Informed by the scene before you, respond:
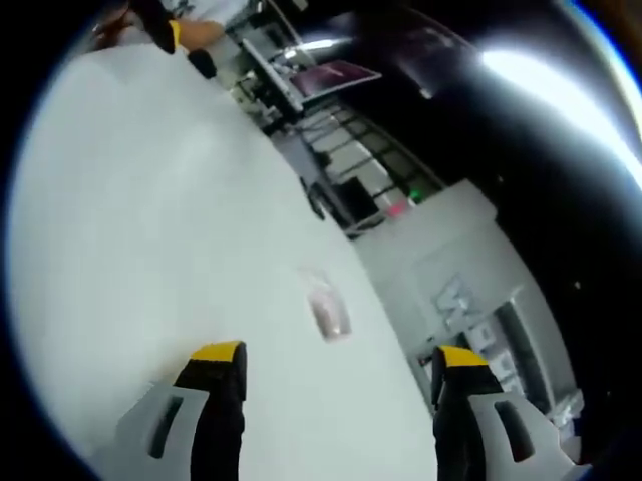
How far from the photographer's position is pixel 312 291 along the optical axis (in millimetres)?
316

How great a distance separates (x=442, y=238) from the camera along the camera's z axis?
8.331ft

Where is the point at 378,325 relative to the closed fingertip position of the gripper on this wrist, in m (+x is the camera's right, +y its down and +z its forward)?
(0.131, 0.187, 0.504)

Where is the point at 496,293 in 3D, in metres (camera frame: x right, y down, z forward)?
(2.038, 0.560, 2.059)

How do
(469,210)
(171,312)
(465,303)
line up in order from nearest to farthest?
(171,312), (465,303), (469,210)

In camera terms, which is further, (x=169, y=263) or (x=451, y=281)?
(x=451, y=281)

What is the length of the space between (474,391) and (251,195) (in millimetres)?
320

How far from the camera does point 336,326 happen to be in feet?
0.90

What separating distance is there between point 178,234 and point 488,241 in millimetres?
3132

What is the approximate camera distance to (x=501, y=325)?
1.79 metres

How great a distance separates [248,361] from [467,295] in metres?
2.75

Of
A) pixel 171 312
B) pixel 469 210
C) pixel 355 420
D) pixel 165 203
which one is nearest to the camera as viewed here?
pixel 171 312

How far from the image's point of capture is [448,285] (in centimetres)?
236.1

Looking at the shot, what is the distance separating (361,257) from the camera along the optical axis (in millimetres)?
2850

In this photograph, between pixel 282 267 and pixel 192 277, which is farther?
pixel 282 267

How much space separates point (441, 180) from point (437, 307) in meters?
2.14

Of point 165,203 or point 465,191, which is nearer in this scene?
point 165,203

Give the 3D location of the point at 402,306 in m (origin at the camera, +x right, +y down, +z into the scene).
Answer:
(0.857, 0.716, 2.481)

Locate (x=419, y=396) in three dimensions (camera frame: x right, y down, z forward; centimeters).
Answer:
(35.3, 60.7, 66.5)

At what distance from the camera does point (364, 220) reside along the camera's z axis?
9.430 ft

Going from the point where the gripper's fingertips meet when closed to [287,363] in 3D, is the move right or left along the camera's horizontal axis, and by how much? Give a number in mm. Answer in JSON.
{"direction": "left", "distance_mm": 53}

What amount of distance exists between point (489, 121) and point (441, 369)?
9.947 ft

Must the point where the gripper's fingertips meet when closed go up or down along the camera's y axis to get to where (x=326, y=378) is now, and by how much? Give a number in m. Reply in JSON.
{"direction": "down", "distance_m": 0.092}

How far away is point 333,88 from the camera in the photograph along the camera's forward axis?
1.479 feet

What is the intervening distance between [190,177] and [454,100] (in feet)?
11.13

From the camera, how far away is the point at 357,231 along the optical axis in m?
2.91

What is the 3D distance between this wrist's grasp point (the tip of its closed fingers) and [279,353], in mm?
82
